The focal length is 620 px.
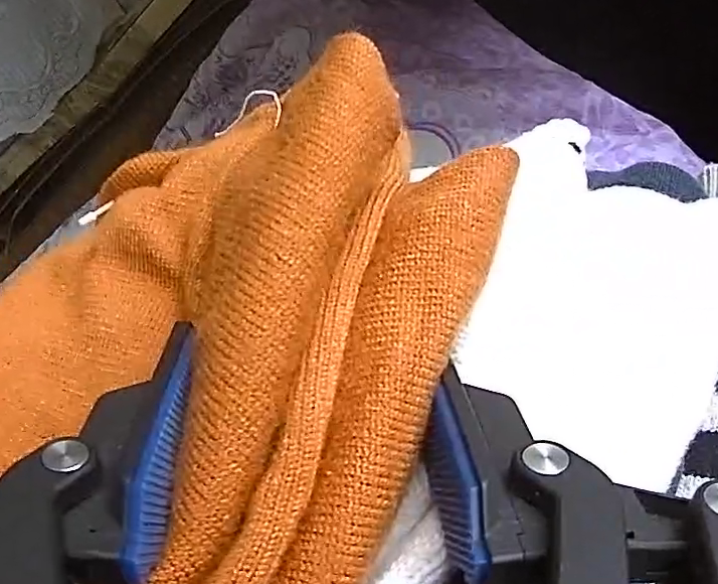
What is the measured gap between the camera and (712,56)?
326 millimetres

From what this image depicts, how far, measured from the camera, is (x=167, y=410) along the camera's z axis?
0.311 ft

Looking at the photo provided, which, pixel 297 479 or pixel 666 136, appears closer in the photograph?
pixel 297 479

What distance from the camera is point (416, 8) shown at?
43.0 centimetres

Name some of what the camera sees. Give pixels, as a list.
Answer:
- white garment (598, 295)

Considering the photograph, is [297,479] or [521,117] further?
[521,117]

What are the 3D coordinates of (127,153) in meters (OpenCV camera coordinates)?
(-0.277, -0.160, 0.690)

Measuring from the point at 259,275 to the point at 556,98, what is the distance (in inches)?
10.35

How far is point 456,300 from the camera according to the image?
0.373 ft

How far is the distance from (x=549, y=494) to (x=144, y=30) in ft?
2.452

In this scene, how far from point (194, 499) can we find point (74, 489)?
0.071 ft

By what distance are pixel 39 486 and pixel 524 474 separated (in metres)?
0.064

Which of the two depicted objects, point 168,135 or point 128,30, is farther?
point 128,30

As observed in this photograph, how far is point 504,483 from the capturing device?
0.269 ft

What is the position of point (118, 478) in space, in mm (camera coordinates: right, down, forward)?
(-33, 27, 79)

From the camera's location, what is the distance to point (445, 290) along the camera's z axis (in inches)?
4.47

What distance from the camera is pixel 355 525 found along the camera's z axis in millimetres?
92

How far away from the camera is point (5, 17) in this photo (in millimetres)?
591
